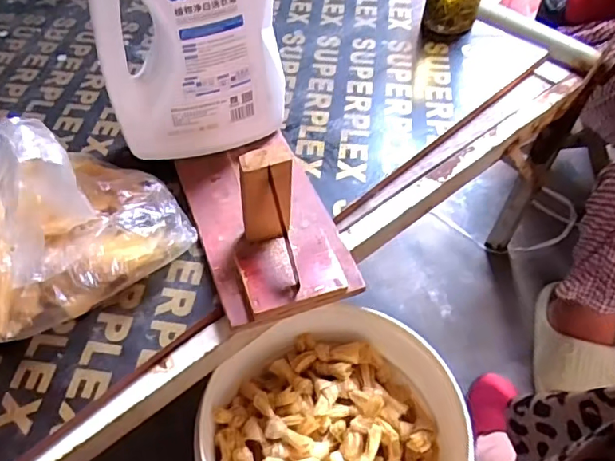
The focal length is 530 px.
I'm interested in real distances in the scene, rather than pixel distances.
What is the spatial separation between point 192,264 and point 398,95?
0.326 m

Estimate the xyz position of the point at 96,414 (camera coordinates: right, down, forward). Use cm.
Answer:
(-16.1, 14.0, 38.9)

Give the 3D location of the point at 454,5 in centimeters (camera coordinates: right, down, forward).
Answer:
(18.6, -28.6, 68.5)

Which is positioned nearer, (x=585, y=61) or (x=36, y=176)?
(x=36, y=176)

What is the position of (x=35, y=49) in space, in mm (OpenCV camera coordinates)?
(-361, -240, 674)

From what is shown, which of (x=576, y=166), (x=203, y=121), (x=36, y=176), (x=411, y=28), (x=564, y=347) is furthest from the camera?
(x=576, y=166)

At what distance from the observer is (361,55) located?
0.678m

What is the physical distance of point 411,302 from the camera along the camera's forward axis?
908mm

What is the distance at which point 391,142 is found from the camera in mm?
574

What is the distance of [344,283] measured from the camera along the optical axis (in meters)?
0.438

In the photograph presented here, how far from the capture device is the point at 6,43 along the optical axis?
26.82 inches

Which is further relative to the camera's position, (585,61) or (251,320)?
(585,61)

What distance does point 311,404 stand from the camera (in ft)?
1.935

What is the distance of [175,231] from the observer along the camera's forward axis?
44.4 centimetres

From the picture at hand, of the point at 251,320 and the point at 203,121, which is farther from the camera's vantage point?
the point at 203,121

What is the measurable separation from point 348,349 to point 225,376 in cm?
14.5

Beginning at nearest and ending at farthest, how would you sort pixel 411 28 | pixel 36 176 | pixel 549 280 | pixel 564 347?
1. pixel 36 176
2. pixel 411 28
3. pixel 564 347
4. pixel 549 280

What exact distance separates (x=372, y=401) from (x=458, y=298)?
398mm

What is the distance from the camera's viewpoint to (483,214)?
103.5 centimetres

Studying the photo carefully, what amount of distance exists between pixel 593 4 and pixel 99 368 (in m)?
0.816

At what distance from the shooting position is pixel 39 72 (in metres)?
0.646

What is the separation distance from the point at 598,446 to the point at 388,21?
0.576 metres

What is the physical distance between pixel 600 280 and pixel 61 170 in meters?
0.646
